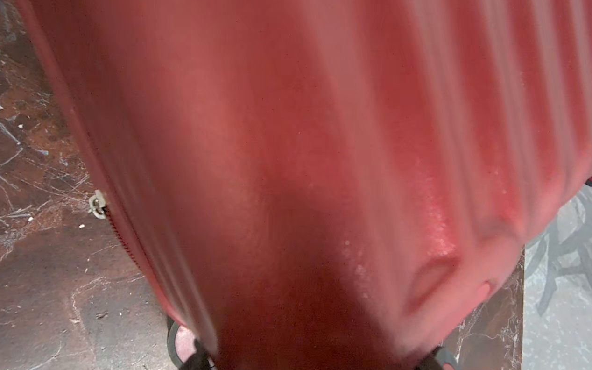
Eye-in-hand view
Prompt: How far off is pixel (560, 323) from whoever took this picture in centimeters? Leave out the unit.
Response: 55.7

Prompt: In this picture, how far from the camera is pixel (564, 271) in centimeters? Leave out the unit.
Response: 56.2

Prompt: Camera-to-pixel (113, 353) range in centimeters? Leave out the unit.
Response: 25.2

